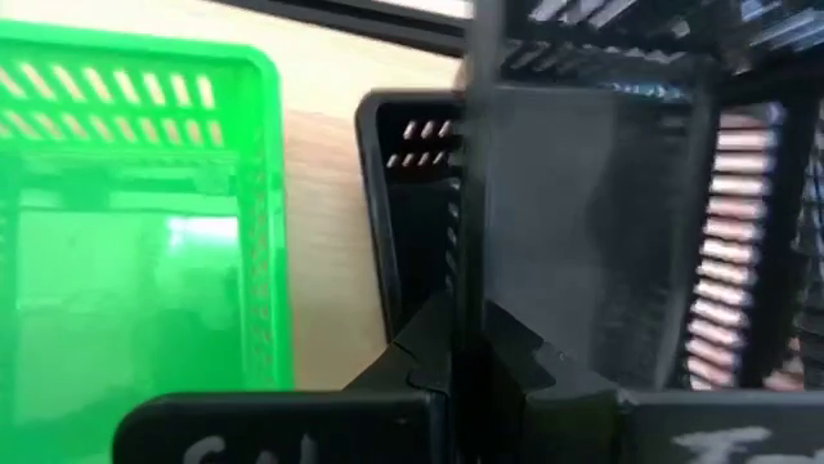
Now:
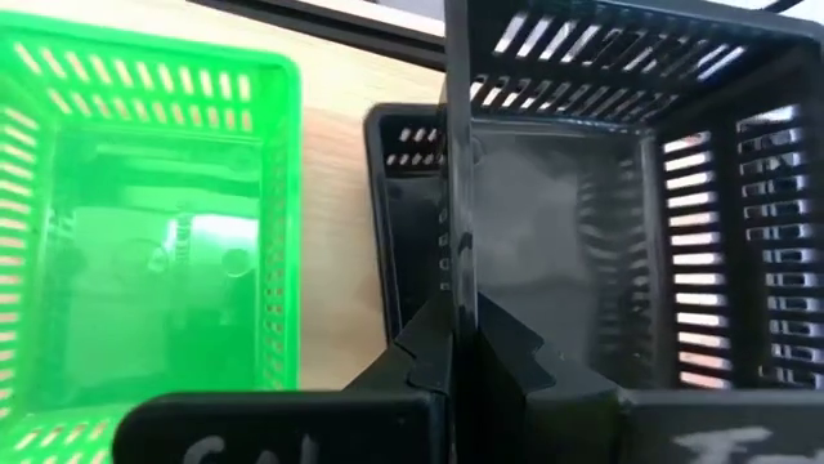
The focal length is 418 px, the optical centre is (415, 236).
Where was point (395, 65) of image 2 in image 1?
[392, 51]
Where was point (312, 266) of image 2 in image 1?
[306, 297]
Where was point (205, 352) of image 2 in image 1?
hidden
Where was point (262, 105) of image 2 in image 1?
[231, 114]
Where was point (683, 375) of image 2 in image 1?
hidden
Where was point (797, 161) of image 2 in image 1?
out of view
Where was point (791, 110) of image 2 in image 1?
out of view
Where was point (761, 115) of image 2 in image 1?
out of view
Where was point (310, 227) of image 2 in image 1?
[302, 252]
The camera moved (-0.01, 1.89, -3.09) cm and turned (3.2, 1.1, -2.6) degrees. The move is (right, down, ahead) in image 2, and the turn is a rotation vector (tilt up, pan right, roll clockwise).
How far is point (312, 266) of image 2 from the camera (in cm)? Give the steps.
Same point in image 1: (306, 297)
Lens distortion: small
Without the rotation = (306, 297) rotated by (-3.2, -1.1, 2.6) degrees = (293, 316)
Shift in y = 316 - 266 = 50 px
Pixels from centre = 316 - 236 = 80 px
Depth = (focal length * move down - pixels from centre * move ahead) / shift = (418 * 1.89 - 80 * (-3.09)) / 50 = (790.02 - (-247.2)) / 50 = 1037.22 / 50 = 20.7 cm
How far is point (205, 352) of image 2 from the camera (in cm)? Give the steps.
Same point in image 1: hidden, so can't triangulate
Depth by eye ~ 18.7 cm
